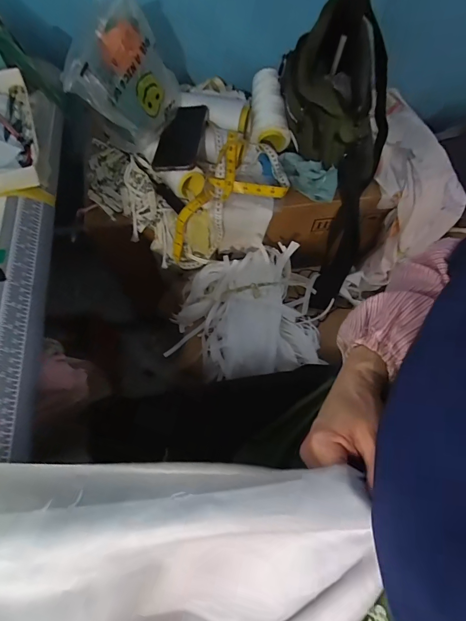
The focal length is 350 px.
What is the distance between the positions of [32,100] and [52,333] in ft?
2.100

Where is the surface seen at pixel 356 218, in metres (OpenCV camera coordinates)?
(0.257, -0.191, 0.724)

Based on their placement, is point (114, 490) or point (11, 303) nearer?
point (114, 490)

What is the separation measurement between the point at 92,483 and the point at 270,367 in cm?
37.5

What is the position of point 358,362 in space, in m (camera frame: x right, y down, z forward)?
(0.117, 0.048, 0.324)

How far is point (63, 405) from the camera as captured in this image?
1.695ft

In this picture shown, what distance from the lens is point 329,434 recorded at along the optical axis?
0.892 feet

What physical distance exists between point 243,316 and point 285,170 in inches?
11.60

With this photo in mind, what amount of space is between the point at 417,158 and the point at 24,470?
0.784 metres

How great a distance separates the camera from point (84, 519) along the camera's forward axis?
0.831ft

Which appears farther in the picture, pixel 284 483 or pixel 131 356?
pixel 131 356

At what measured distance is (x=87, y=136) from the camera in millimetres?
691

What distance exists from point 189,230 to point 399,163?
1.369 feet

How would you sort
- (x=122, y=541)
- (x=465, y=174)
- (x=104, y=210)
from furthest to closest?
(x=465, y=174) > (x=104, y=210) > (x=122, y=541)

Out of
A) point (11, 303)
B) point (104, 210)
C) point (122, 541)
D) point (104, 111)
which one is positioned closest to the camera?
point (122, 541)

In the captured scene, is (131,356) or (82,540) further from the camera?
(131,356)

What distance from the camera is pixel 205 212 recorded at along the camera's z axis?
639mm

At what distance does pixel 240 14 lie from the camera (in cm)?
57.9

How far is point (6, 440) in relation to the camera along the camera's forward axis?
0.313 meters

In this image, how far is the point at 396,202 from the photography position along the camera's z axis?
0.686 meters

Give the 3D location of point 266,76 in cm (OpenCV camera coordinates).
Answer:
(6.8, -46.9, 69.8)

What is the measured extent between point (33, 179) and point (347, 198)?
0.513 metres

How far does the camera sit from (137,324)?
3.425ft
